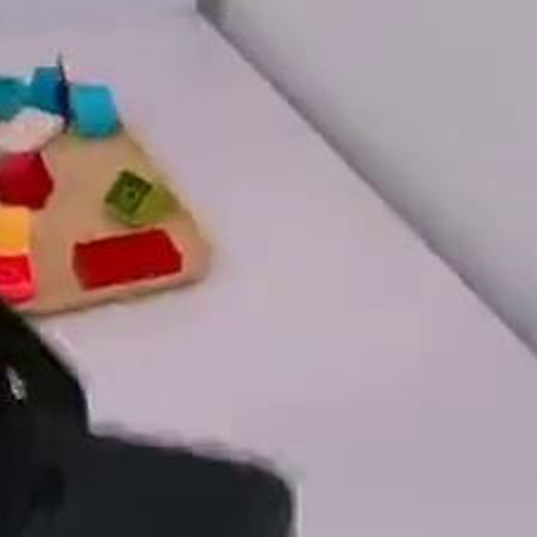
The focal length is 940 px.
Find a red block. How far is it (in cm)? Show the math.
Position in the image: (139, 255)
Edge pixels: (75, 268), (176, 249)
Size in pixels = √((176 − 75)² + (268 − 249)²) = 103 px
Physical size ≈ 6.7 cm
Depth = focal length × physical size / size in pixels = 940 × 6.7 / 103 = 61.1 cm
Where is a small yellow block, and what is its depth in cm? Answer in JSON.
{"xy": [1, 224], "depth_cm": 60.4}
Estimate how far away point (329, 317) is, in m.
0.624
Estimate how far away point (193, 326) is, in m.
0.594
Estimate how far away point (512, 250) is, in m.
0.668
